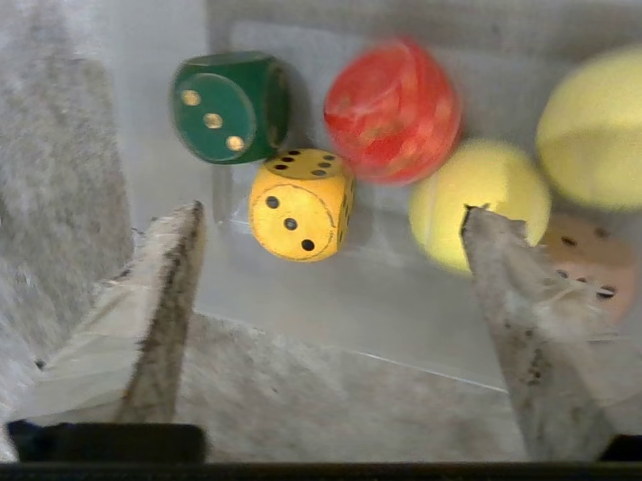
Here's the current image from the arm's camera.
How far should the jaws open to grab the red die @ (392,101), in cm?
5.1 cm

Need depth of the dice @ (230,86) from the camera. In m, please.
0.195 m

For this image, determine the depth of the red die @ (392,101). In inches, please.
6.5 in

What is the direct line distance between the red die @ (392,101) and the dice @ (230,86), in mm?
75 mm

